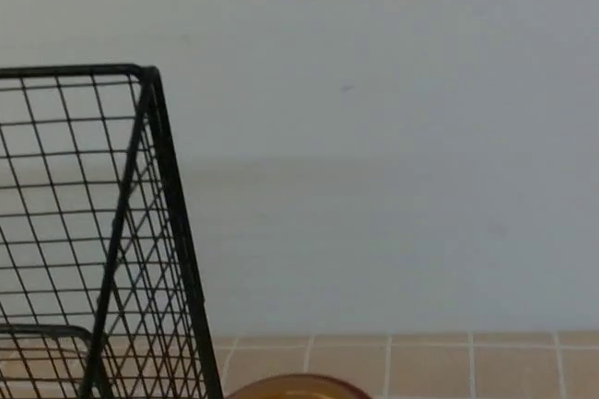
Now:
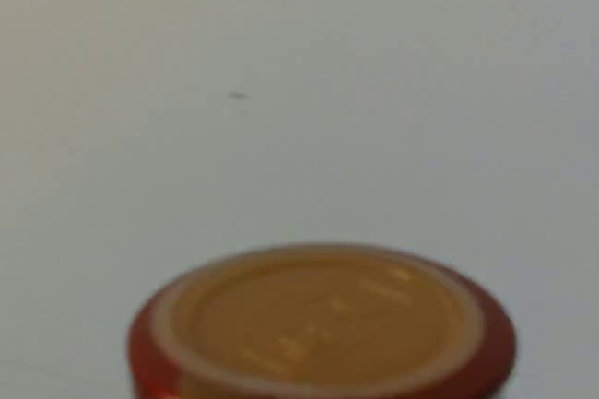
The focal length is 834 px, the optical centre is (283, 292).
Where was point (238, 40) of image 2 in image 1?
out of view
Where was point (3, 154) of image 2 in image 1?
out of view
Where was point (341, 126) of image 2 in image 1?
out of view
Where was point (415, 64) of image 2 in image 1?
out of view
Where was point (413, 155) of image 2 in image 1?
out of view
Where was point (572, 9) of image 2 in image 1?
out of view
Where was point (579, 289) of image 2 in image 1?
out of view
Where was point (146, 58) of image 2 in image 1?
out of view
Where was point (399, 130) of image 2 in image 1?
out of view
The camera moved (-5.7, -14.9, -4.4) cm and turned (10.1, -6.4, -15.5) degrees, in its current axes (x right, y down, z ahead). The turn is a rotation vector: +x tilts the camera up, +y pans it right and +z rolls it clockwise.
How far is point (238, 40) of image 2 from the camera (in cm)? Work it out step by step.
Same point in image 1: out of view, so can't triangulate
Depth ≈ 37.5 cm
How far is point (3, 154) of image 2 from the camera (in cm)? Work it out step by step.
Same point in image 1: out of view, so can't triangulate
Depth ≈ 44.7 cm
